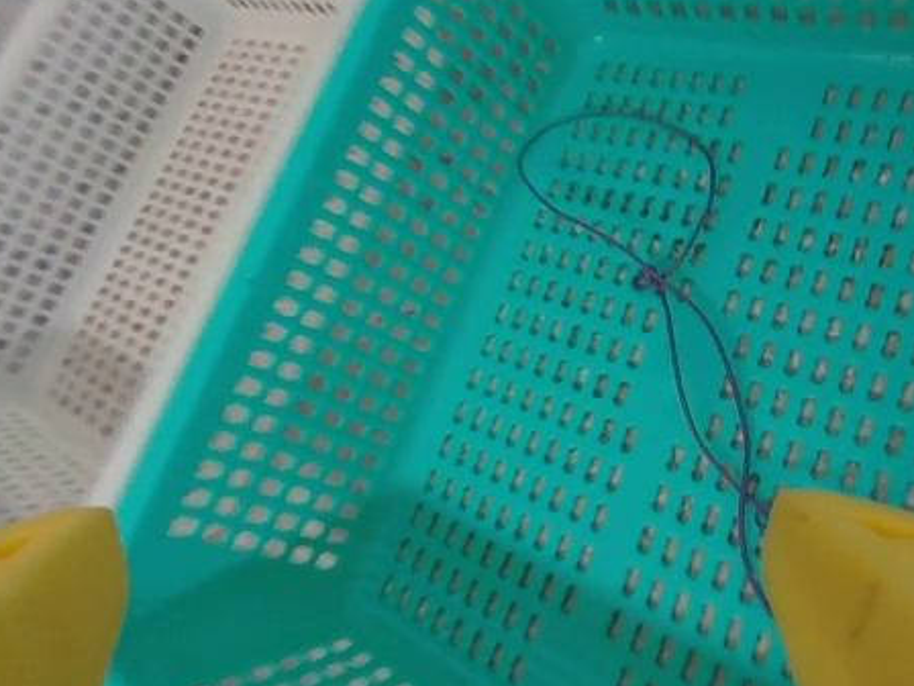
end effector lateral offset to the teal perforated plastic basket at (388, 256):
1.8 centimeters left
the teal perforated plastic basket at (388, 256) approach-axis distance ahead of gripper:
21.8 centimeters
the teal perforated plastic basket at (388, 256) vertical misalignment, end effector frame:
7.3 centimeters down
